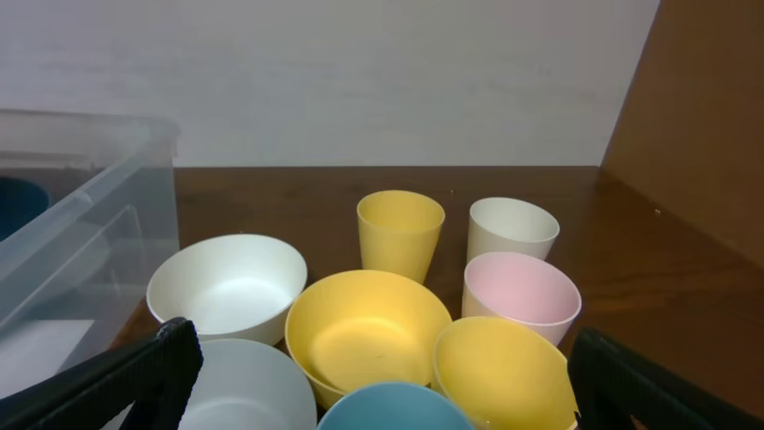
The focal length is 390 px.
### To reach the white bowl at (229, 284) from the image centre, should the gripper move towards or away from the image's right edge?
away from

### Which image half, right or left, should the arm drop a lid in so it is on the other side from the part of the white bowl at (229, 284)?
right

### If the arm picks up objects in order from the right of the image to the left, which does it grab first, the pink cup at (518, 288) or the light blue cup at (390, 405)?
the pink cup

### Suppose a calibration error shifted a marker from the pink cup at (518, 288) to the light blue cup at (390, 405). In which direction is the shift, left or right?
left

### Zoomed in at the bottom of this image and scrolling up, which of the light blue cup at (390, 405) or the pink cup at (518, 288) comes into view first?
the light blue cup

